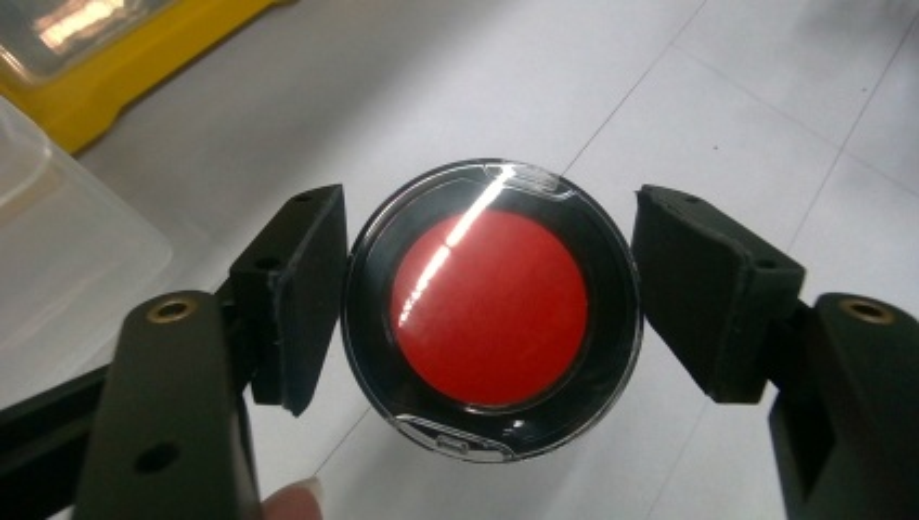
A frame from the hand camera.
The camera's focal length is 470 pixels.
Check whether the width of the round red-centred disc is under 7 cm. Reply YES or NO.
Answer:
YES
